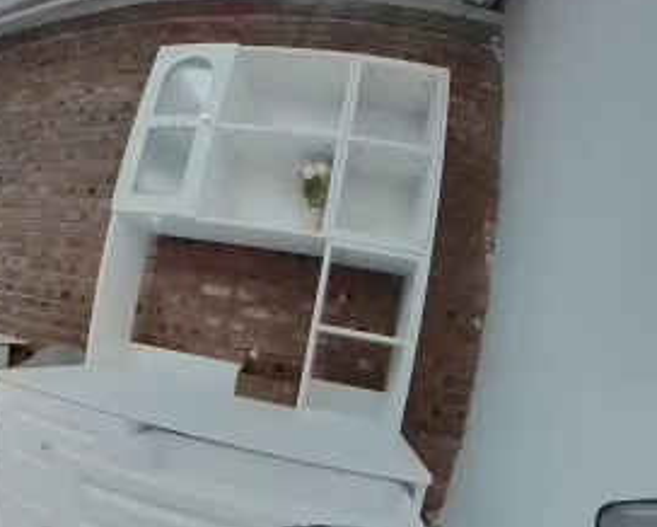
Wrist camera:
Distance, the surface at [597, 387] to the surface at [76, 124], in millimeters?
about 2160 millimeters

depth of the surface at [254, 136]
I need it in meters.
about 1.18 meters

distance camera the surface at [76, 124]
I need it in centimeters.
about 153 centimeters

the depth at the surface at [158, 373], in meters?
about 1.12 meters

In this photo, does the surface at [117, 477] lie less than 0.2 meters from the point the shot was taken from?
no

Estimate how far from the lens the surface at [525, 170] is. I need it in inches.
about 48 inches

